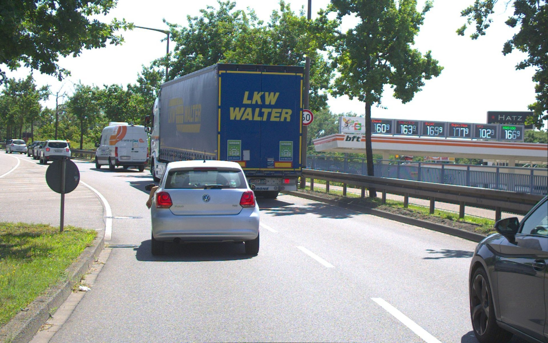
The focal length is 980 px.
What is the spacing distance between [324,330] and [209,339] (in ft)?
3.57

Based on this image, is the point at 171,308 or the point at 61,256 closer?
the point at 171,308

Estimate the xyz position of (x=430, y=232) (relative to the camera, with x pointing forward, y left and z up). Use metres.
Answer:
(19.38, -3.14, -1.28)

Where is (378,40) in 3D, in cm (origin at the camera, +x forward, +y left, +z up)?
(2806, -306, 364)

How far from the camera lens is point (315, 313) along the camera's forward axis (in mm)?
9612

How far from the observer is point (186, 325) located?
8764 mm

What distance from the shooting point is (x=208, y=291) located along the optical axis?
11.0 metres

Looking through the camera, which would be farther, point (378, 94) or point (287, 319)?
point (378, 94)

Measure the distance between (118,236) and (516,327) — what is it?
12.1 metres

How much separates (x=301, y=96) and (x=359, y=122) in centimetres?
3256

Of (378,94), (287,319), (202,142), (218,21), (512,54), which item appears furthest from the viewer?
(218,21)

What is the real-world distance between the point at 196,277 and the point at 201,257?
2.35 meters

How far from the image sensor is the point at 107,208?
25442mm

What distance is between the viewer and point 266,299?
10.4 meters

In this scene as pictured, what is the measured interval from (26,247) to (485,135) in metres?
49.9

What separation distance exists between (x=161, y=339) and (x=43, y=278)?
3038 mm

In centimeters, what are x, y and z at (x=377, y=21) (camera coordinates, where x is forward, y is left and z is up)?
(2812, -304, 419)

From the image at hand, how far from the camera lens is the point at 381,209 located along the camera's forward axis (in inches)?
962

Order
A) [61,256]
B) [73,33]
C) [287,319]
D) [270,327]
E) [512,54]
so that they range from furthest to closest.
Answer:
[512,54], [73,33], [61,256], [287,319], [270,327]

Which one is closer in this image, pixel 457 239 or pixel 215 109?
pixel 457 239

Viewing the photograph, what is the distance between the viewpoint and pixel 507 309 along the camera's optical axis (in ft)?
24.7

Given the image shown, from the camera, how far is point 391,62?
29.6 m

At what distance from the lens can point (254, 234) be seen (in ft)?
47.0
